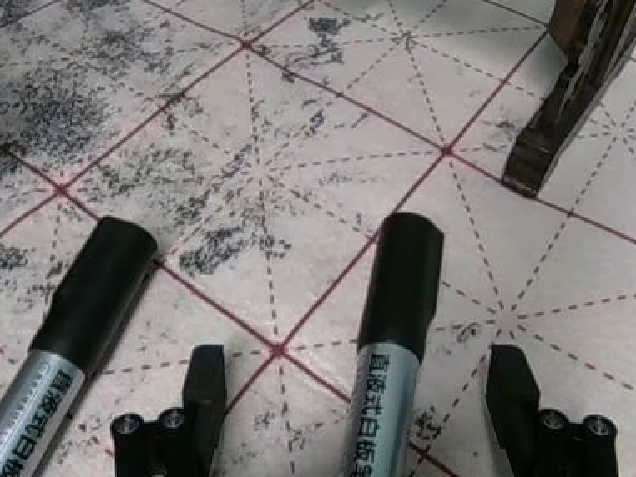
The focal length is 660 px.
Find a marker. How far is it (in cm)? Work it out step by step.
Location: (94, 299)
Endpoints: (10, 384), (65, 416)
Span in pixels = sqrt((65 - 10)**2 + (416 - 384)**2) = 64 px
True span ~ 1.7 cm
Distance from the camera = focal length * true span / span in pixels = 660 * 1.7 / 64 = 17.5 cm
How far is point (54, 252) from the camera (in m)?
0.218
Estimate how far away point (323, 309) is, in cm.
20.5
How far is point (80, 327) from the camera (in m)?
0.183
